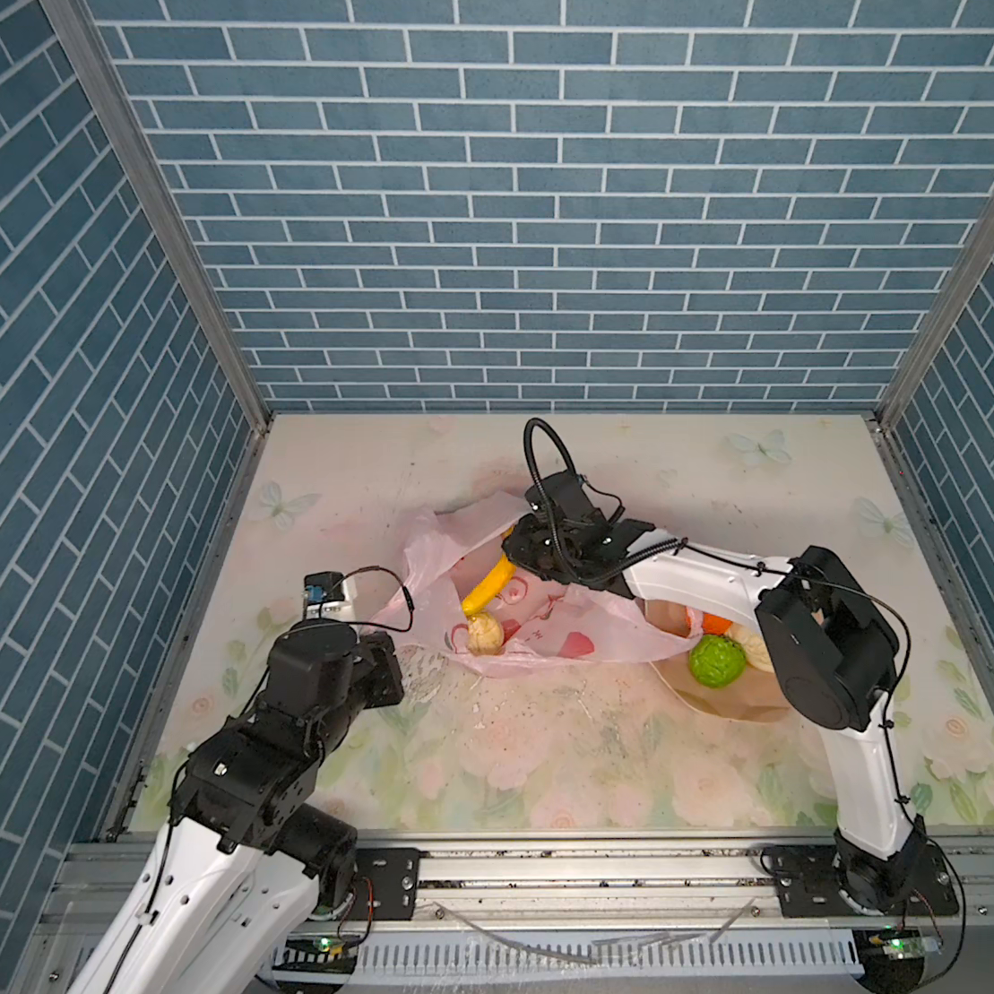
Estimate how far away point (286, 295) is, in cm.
107.3
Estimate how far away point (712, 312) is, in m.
1.100
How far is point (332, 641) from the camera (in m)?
0.559
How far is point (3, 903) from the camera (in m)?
0.678
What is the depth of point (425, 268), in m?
1.034
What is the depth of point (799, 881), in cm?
75.0
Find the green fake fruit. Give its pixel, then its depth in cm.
(717, 661), 86.1 cm
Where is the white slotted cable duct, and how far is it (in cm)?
(648, 955), 71.4 cm
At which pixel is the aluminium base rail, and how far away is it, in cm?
(730, 886), 76.5 cm
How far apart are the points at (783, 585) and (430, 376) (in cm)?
81.4
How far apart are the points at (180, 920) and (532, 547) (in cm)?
50.5
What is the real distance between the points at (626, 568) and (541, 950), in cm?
43.4
